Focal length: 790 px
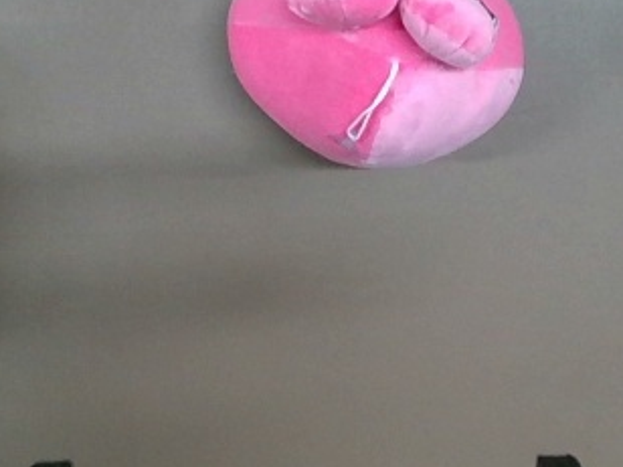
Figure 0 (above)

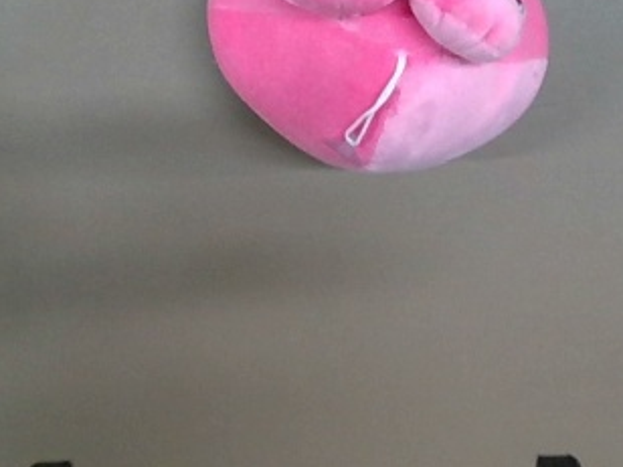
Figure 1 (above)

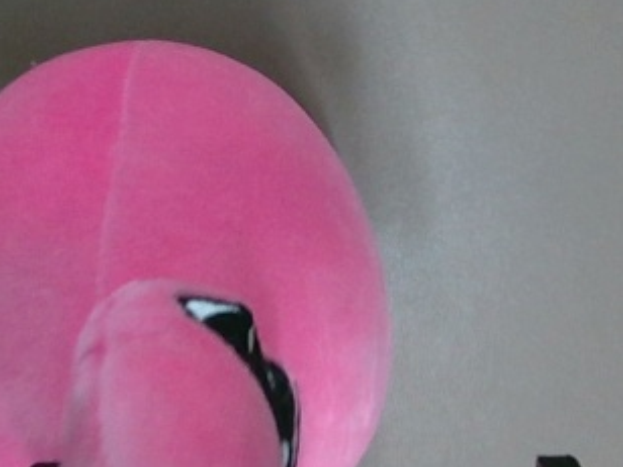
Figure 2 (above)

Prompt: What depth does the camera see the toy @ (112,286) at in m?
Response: 0.167 meters

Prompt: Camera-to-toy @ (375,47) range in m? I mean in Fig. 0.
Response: 0.414 meters

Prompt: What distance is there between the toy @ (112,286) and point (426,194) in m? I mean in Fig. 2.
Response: 0.162 meters

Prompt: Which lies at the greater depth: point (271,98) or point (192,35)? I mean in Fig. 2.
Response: point (192,35)

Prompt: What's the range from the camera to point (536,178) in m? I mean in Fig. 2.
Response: 0.302 meters

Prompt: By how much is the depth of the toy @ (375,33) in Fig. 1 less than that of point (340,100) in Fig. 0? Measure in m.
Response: 0.090 meters

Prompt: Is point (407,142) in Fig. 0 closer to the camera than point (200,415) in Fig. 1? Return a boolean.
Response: true

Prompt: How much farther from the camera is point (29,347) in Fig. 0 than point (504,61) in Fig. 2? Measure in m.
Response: 0.345 meters

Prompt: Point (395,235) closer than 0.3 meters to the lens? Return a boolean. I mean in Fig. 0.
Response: false

